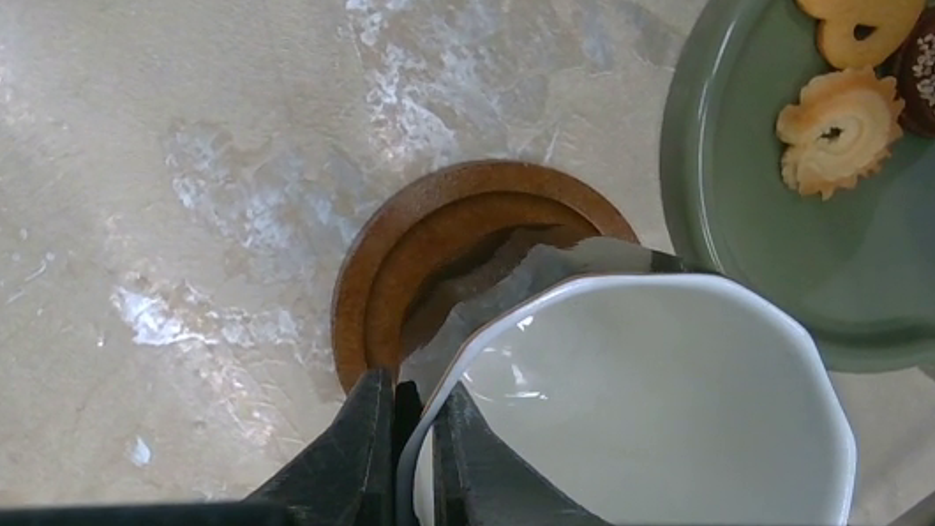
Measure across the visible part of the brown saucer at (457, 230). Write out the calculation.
Actual size ~ 9.0 cm
Edges: (331, 316), (580, 182)
Apparent size = sqrt((580 - 331)**2 + (316 - 182)**2) = 283 px
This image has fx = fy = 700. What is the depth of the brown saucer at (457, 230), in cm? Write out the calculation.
Distance from the camera = focal length * actual size / apparent size = 700 * 9.0 / 283 = 22.3 cm
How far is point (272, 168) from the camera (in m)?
0.22
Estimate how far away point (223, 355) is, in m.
0.23
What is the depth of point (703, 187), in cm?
22.5
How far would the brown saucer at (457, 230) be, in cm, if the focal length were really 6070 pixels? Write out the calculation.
Distance from the camera = focal length * actual size / apparent size = 6070 * 9.0 / 283 = 193.0 cm
